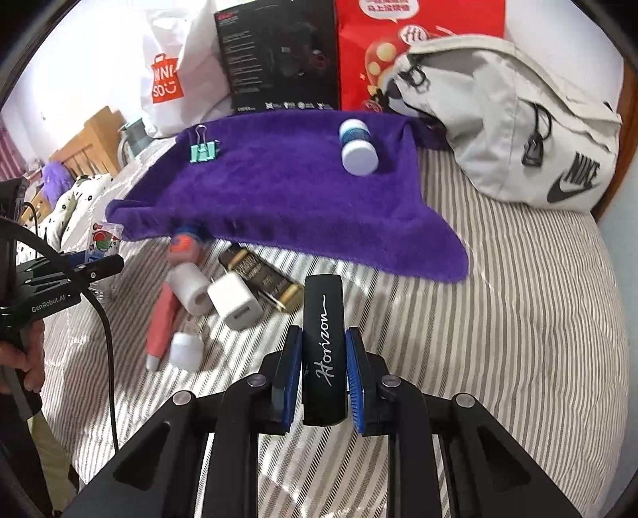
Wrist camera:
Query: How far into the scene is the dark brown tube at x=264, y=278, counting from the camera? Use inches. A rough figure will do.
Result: 7
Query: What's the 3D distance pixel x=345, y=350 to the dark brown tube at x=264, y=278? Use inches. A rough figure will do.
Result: 4
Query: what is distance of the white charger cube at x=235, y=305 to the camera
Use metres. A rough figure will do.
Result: 0.15
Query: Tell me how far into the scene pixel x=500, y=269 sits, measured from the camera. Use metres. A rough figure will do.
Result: 0.18
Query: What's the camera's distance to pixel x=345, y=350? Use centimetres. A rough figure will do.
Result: 11
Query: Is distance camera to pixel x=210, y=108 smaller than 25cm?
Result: No
